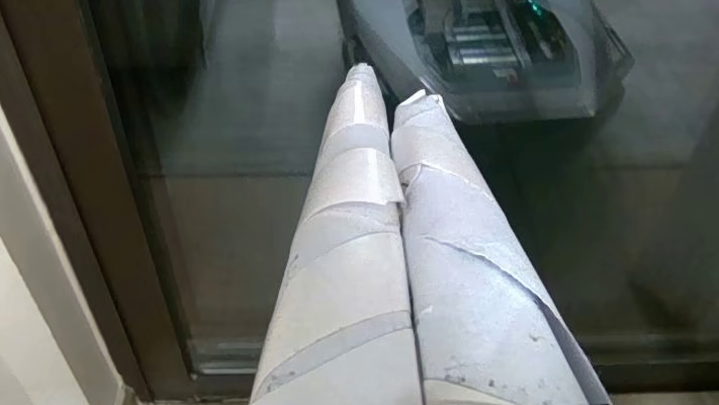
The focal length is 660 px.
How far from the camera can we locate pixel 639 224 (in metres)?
0.847

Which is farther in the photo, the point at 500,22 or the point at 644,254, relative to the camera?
the point at 644,254

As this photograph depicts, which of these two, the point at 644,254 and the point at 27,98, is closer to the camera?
the point at 27,98

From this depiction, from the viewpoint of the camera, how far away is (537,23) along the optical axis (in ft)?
2.057

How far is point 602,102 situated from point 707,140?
145mm

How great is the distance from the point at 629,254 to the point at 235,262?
1.718 ft

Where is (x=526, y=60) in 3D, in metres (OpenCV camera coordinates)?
(0.166, -0.142, 0.656)

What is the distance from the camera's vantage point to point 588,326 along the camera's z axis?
101.6 centimetres

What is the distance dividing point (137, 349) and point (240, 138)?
0.411 meters

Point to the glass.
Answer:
(290, 130)

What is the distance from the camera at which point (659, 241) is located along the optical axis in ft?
2.865

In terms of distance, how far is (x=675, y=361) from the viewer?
1.053 m

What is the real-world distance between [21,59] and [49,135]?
9.1 cm

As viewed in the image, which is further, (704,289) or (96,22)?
(704,289)

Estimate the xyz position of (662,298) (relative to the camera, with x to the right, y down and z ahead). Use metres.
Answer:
(0.437, 0.138, 0.971)

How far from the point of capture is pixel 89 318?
2.819ft

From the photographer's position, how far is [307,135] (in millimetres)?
707

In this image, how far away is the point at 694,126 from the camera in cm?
72.9
